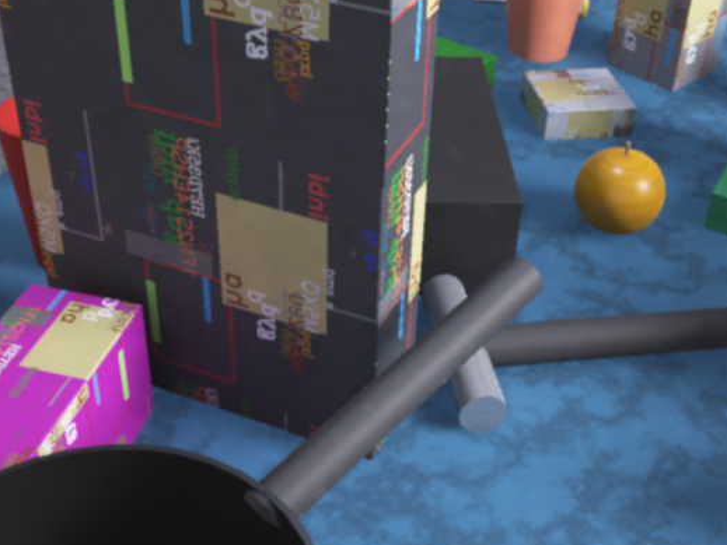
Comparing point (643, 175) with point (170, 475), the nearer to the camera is point (170, 475).
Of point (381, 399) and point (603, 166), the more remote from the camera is point (603, 166).
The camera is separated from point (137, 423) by 23 inches.
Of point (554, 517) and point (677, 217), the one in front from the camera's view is point (554, 517).
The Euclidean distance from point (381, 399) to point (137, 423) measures 7 inches.
